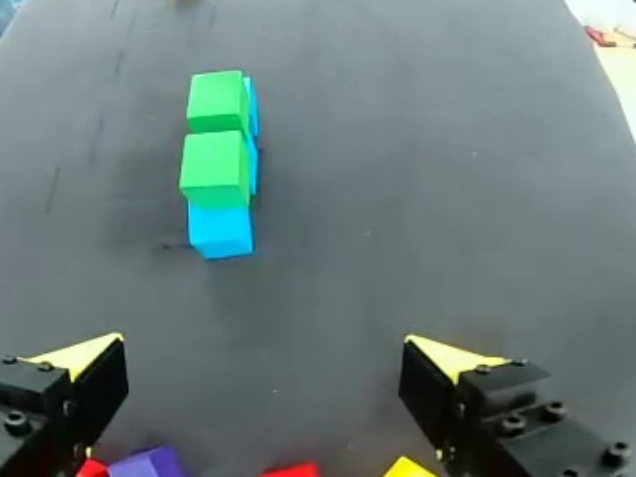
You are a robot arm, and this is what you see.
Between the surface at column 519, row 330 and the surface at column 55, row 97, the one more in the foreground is the surface at column 519, row 330.
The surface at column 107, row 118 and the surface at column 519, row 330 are 33.1 cm apart.
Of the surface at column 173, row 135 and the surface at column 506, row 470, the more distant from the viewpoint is the surface at column 173, row 135.
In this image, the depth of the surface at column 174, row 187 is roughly 23.9 cm.
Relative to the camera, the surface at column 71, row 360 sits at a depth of 7.5 cm.
